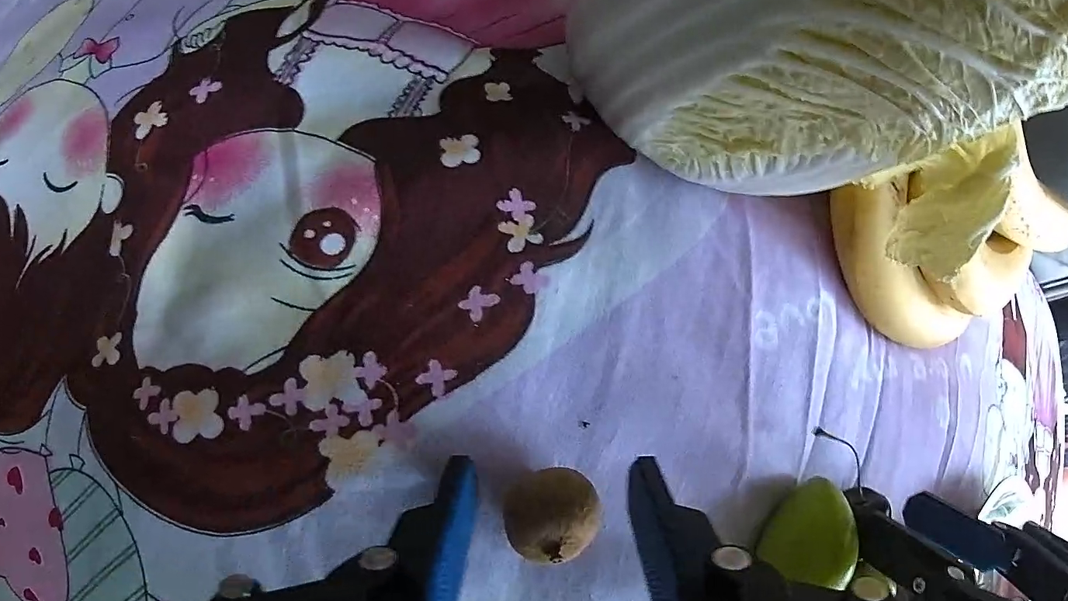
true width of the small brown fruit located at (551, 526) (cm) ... 2.6
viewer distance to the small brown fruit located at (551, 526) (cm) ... 11.2
